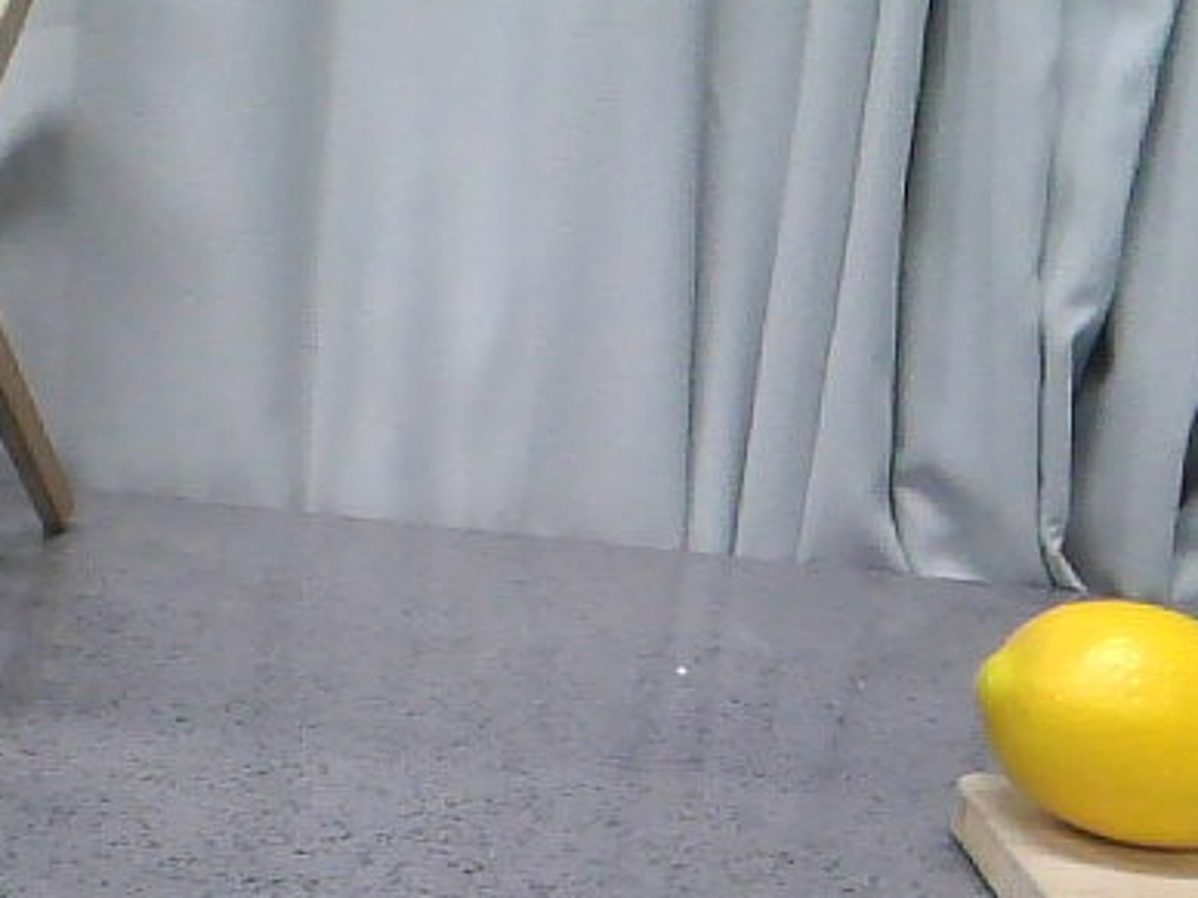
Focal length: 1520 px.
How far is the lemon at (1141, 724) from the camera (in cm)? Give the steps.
Physical size: about 6.4 cm
Endpoints: (1087, 832), (1195, 617)
Size in the image = sqrt((1195 - 1087)^2 + (832 - 617)^2) = 241 px
Distance = focal length * physical size / size in the image = 1520 * 6.4 / 241 = 40.4 cm
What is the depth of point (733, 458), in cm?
77.4
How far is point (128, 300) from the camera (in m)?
0.74
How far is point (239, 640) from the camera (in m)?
0.56
